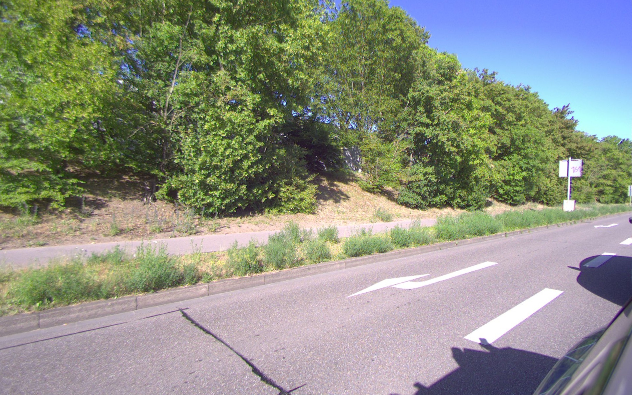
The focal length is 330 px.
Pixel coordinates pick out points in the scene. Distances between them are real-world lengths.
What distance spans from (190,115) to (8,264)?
642 cm

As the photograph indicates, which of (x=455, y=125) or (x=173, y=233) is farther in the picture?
(x=455, y=125)

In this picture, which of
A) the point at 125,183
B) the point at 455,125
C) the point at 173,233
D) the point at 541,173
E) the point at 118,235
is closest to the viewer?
the point at 118,235

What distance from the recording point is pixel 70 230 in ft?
25.5

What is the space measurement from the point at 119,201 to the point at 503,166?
901 inches

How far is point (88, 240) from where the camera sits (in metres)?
7.56

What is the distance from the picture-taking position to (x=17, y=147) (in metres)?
8.77

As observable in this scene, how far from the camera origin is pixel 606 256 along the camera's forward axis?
8381 mm

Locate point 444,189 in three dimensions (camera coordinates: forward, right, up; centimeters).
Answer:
(1957, 793, 24)

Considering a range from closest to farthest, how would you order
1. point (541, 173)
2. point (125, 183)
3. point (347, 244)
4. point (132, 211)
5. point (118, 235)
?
point (347, 244) < point (118, 235) < point (132, 211) < point (125, 183) < point (541, 173)

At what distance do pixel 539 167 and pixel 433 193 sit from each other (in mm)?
16002

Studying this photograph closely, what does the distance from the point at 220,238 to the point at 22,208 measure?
4646 millimetres

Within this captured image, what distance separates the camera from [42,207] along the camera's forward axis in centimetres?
843

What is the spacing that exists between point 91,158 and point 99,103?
74.1 inches

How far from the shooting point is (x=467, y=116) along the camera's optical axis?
58.4 feet

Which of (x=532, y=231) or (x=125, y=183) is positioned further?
(x=532, y=231)

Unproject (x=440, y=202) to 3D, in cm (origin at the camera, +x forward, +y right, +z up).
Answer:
(2116, 837, -57)

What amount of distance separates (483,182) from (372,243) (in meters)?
16.9

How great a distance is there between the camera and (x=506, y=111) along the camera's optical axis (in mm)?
26708

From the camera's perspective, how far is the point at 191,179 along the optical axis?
9.90 meters

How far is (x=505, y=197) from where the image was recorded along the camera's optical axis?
94.3 feet

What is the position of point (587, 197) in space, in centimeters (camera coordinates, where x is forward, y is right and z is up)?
(4521, 3812, -57)
